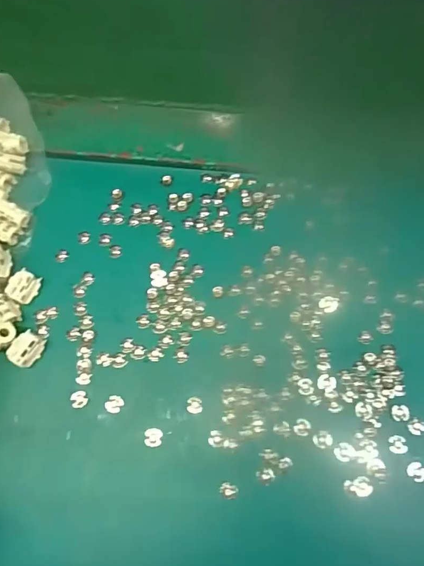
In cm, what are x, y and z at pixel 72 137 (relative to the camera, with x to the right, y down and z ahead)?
(-11.3, -11.7, 34.0)

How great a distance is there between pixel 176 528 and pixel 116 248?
0.641ft

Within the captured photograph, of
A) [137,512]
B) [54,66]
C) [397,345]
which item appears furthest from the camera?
[54,66]

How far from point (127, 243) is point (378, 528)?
0.254m

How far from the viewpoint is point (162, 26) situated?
0.513m

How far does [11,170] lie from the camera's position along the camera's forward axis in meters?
0.329

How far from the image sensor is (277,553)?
9.79 inches

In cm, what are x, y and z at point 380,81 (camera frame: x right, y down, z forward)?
(31.9, -38.0, 80.5)

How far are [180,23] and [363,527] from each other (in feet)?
1.799

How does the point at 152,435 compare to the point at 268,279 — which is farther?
the point at 268,279

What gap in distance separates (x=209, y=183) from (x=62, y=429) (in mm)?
211

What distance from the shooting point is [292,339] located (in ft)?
0.958

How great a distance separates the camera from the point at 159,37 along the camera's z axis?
1.694ft

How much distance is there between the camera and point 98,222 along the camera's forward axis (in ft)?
1.076

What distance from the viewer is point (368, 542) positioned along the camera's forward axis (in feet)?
0.821

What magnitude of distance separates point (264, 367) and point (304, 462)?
2.56 inches

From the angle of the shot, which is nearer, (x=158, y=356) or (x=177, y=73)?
(x=158, y=356)

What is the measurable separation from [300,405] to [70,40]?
1.568 feet

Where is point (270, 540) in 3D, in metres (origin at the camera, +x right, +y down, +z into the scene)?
(0.036, 0.156, 0.252)

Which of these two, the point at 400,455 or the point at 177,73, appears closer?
the point at 400,455

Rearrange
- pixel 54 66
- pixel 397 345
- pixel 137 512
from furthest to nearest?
pixel 54 66 > pixel 397 345 > pixel 137 512

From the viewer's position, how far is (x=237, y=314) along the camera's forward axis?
0.300 m

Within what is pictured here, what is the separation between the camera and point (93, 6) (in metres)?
0.488
